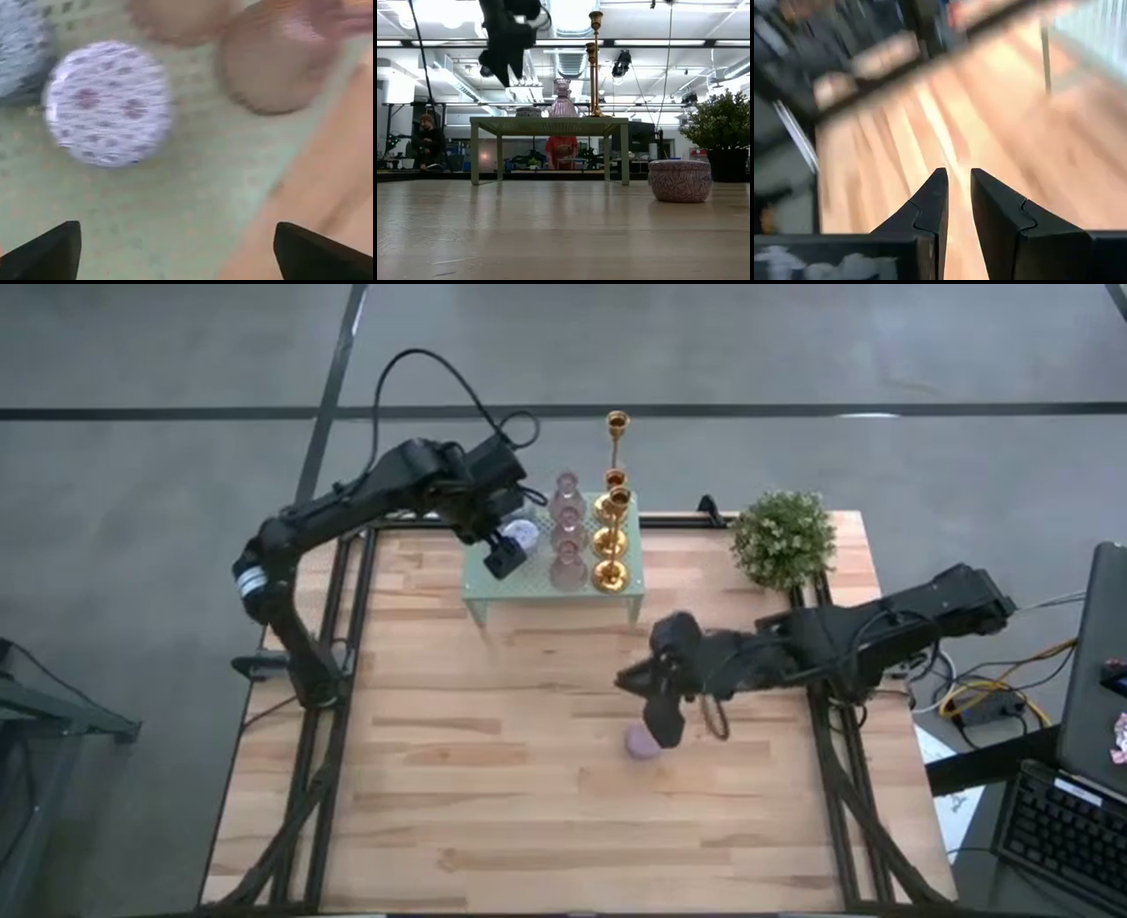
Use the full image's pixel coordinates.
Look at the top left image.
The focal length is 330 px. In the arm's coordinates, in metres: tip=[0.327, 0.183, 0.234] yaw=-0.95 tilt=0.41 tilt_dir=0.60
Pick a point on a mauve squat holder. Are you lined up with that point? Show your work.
Mauve squat holder: at (108, 103)
Where the gripper would land: (166, 218)
Gap right in the picture ≈ -0.029 m
Gap up in the picture ≈ 0.057 m
Picture right, in the arm's axes = (cos(yaw), sin(yaw)) = (cos(-0.95), sin(-0.95)) = (0.582, -0.813)
Picture up, in the arm's axes = (-sin(yaw), cos(yaw)) = (0.813, 0.582)
Move = gap right · picture right + gap up · picture up = -0.029 · (0.582, -0.813) + 0.057 · (0.813, 0.582) = (0.029, 0.057) m
Target = tip + move = (0.327, 0.183) + (0.029, 0.057) = (0.356, 0.240) m
Distance to move = √(0.029² + 0.057²) = 0.064 m
Lined up (within 0.02 m)? 0.064 ≥ 0.02, so no
